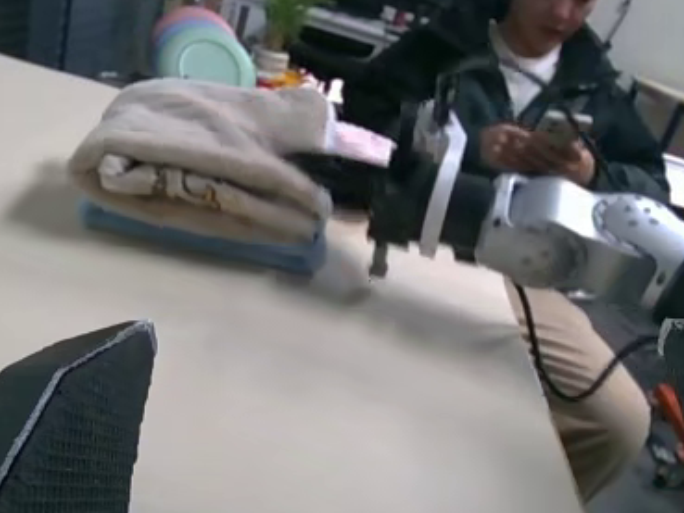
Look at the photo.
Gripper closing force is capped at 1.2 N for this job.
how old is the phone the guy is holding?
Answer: Can't tell from the photo.
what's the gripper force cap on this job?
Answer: 1.2 N
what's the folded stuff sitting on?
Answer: A pale tabletop.
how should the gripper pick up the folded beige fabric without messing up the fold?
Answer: Support the stack from underneath and lift slowly so the layers stay together.
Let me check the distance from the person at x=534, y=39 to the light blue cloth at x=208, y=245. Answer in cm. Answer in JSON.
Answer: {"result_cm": 89.7}
